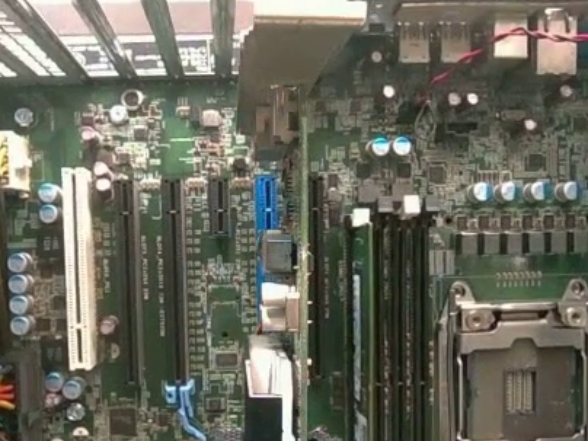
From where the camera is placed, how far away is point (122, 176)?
0.821 ft

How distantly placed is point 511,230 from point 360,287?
81mm

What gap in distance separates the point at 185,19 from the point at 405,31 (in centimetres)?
10.2

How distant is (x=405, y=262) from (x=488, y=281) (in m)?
0.041

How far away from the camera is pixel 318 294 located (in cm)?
25.5

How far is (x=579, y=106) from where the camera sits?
0.276 m

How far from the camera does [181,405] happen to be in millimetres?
237

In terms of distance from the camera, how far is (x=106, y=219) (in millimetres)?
248

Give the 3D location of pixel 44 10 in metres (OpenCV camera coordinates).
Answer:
(-0.077, -0.065, 0.176)

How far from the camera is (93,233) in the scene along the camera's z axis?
24.6cm

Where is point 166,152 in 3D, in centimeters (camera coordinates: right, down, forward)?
(-5.6, -3.0, 25.4)

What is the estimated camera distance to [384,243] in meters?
0.259

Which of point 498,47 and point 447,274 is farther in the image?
point 447,274

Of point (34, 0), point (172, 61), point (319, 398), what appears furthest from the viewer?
point (319, 398)

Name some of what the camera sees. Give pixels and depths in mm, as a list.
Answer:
- motherboard (220,336): 253 mm

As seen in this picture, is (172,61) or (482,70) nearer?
(172,61)

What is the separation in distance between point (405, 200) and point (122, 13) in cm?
13.1

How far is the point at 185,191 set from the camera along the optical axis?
25.3cm
